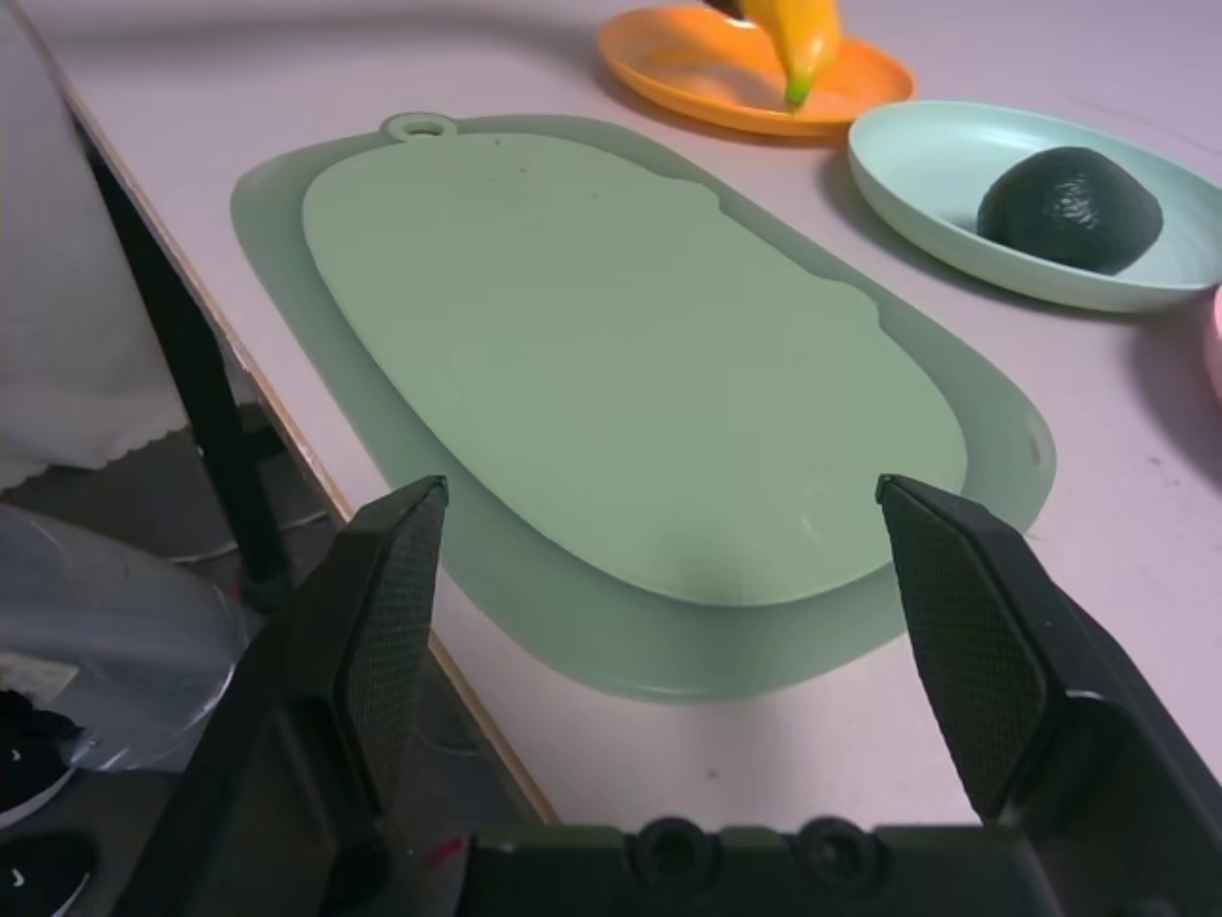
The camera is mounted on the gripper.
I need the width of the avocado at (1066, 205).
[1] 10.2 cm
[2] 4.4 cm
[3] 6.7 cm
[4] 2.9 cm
2
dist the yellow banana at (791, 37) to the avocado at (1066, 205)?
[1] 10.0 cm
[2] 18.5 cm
2
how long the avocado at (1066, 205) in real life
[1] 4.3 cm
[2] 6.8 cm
2
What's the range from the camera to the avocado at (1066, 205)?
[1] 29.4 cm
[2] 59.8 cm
1
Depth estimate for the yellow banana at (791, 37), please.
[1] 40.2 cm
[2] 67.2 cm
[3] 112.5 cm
1
